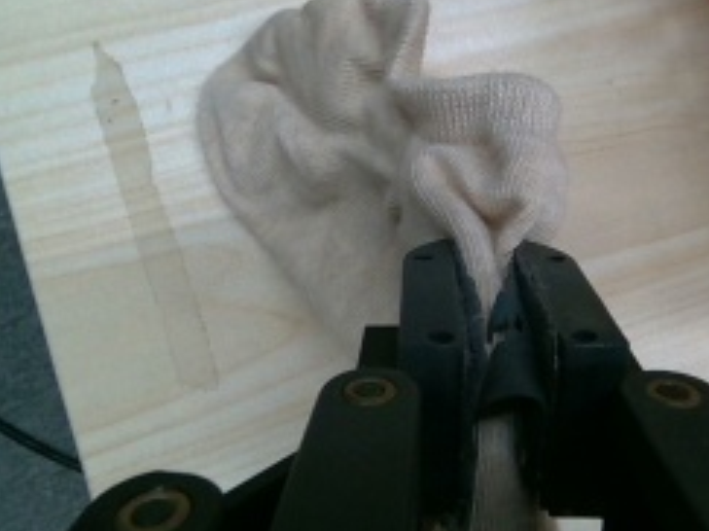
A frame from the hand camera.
<question>Estimate the camera's range to point 220,196. Give it in inches. Just the number.</question>
<answer>6.5</answer>
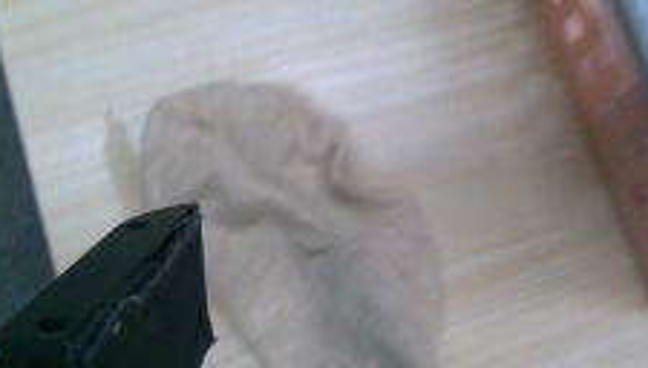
<question>Estimate the camera's range to point 228,125. Give it in inches. Just the number.</question>
<answer>9.0</answer>
